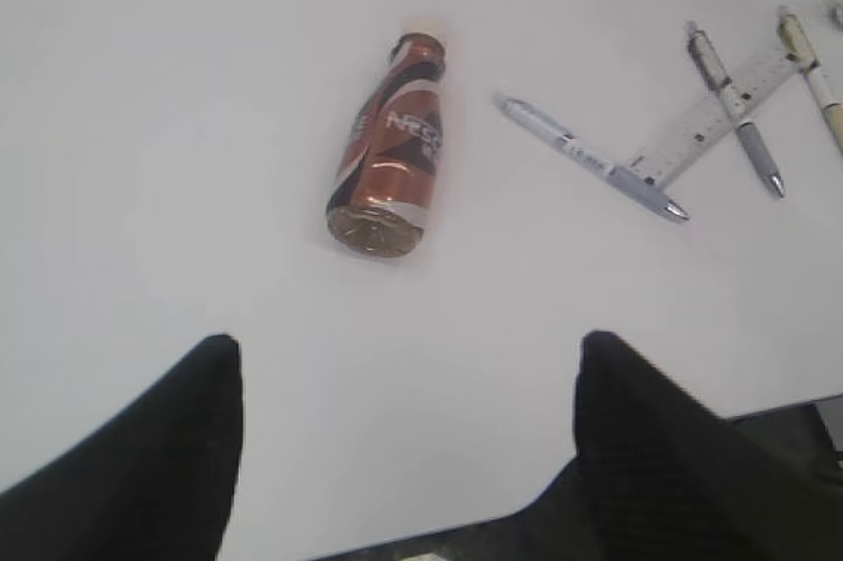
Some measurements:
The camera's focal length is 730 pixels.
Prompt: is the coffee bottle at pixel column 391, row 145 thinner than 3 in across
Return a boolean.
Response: true

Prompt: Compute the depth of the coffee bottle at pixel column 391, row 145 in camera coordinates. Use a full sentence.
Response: The coffee bottle at pixel column 391, row 145 sits 41.6 cm from the camera.

